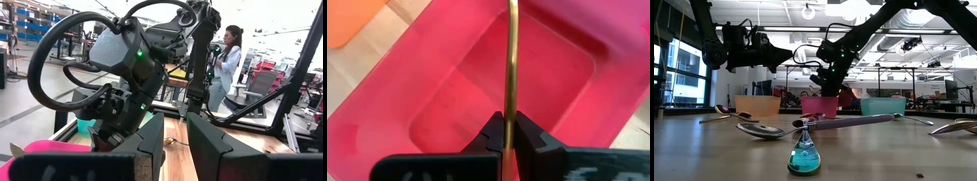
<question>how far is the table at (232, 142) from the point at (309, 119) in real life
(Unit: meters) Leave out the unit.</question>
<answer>4.70</answer>
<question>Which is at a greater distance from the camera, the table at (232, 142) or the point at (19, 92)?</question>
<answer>point at (19, 92)</answer>
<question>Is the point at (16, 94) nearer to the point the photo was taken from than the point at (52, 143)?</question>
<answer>no</answer>
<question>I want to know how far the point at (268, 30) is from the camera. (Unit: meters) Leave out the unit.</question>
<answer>4.00</answer>
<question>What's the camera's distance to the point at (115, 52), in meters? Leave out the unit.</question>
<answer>0.19</answer>
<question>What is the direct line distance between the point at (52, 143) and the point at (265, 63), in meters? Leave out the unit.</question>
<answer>4.78</answer>
